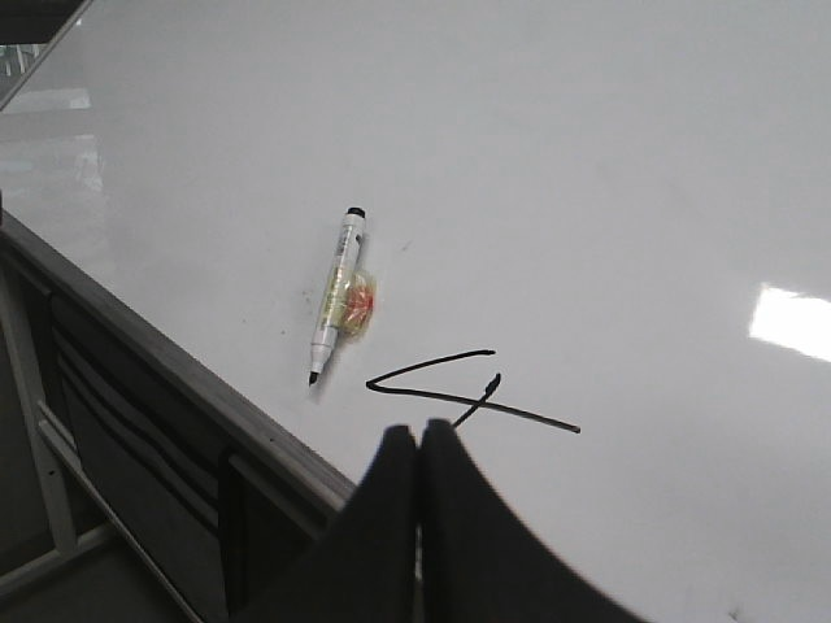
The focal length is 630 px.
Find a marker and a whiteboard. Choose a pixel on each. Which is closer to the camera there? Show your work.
Marker: at (351, 239), depth ≈ 45.4 cm
Whiteboard: at (590, 182), depth ≈ 41.1 cm
Comparison: 41.1 < 45.4
Answer: whiteboard
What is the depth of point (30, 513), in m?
1.169
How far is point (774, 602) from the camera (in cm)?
27.9
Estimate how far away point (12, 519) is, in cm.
115.2
